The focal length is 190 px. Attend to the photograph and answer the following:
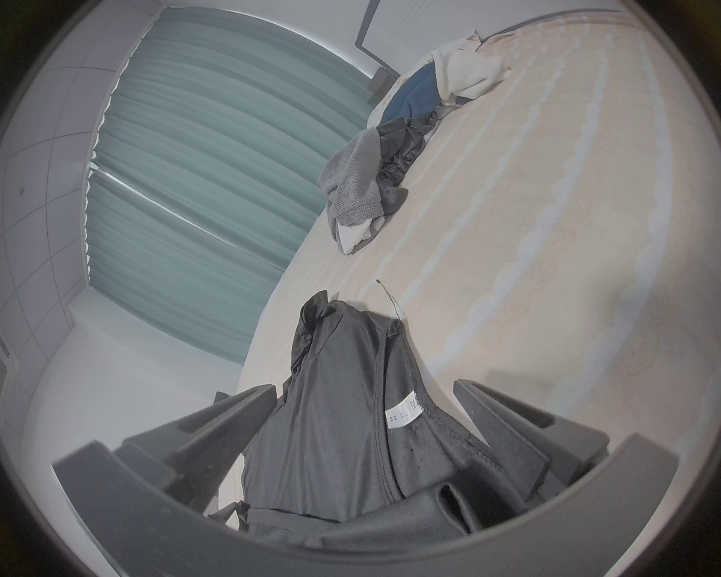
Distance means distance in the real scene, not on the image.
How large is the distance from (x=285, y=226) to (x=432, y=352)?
160.5 cm

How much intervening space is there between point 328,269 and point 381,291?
9.45 inches

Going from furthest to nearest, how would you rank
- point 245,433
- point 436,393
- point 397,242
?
1. point 397,242
2. point 436,393
3. point 245,433

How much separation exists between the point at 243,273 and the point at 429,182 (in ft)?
5.938

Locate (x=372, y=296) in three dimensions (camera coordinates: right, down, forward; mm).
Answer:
(16, 10, 251)

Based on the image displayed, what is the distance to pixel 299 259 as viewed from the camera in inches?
36.55

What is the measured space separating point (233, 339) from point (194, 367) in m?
0.640

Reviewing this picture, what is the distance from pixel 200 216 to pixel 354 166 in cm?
166.2

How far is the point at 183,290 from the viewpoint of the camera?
5.100 ft

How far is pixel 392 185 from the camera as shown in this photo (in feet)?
1.039

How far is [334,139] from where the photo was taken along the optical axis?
1213mm

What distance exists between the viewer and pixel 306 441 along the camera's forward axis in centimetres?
21.0

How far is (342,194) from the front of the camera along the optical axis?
0.303 metres

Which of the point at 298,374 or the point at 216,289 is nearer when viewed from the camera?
the point at 298,374

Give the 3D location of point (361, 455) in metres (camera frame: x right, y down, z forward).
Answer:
(0.001, 0.144, 0.137)

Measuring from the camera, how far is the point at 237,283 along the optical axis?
65.52 inches

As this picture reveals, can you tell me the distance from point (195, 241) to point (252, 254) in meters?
0.544

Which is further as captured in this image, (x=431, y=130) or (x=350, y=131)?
(x=350, y=131)

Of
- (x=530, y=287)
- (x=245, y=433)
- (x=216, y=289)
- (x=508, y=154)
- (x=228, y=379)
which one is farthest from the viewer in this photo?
(x=228, y=379)

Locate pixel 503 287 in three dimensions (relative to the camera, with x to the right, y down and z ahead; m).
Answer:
(0.100, -0.001, 0.118)

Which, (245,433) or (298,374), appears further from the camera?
(298,374)

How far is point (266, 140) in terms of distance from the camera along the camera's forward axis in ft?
3.635

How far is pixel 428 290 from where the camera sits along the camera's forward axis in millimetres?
178
